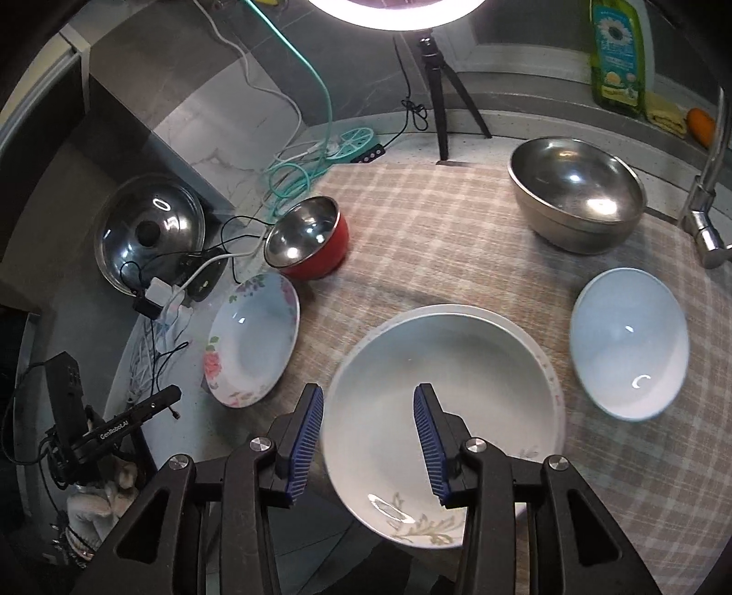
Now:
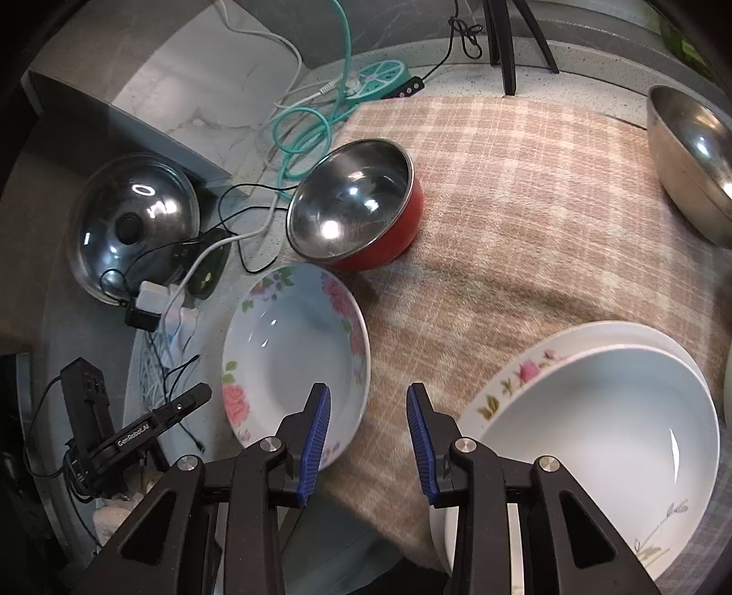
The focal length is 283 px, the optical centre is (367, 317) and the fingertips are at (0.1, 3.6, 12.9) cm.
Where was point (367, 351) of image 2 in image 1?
[296, 326]
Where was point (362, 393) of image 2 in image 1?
[289, 352]
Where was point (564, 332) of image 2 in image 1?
[410, 310]
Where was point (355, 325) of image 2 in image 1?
[295, 311]
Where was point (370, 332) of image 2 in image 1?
[305, 318]
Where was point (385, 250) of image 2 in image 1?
[317, 264]
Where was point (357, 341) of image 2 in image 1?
[294, 317]
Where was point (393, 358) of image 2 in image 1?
[317, 334]
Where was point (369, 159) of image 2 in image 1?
[321, 209]
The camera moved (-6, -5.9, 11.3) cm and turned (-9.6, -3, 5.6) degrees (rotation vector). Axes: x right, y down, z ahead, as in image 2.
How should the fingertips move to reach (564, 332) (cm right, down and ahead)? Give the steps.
Same point in image 1: (410, 310)
Lens distortion: too large to triangulate
Depth by eye ≈ 12.9 cm
Right of the camera ≈ 10.9 cm
Down from the camera ≈ 0.8 cm
From the fingertips = (right, down, depth) − fingertips = (10.9, 0.8, 12.9) − (0.1, 3.6, 12.9) = (10.8, -2.8, 0.0) cm
Between the fingers? no
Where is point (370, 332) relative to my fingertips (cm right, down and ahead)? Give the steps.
Same point in image 1: (305, 318)
Lens distortion: small
Corrected for the turn = (305, 318) rotated by (9.6, 3, -5.6) degrees = (318, 276)
Disparity in y = 276 − 332 = -56 px
Pixels from centre = 276 − 317 = -41 px
Depth = (focal length × move down − pixels from centre × move ahead) ÷ disparity = (283 × (-5.9) − (-41) × 11.3) ÷ (-56) = (-1669.7 − (-463.3)) ÷ (-56) = -1206.4 ÷ (-56) = 21.5 cm
Right of the camera = (x − centre x) × depth ÷ focal length = (370 − 367) × 21.5 ÷ 283 = 0.2 cm
Down from the camera = (y − centre y) × depth ÷ focal length = (332 − 317) × 21.5 ÷ 283 = 1.1 cm
From the fingertips = (right, down, depth) − fingertips = (0.2, 1.1, 21.5) − (0.1, 3.6, 12.9) = (0.1, -2.5, 8.6) cm
Between the fingers? no
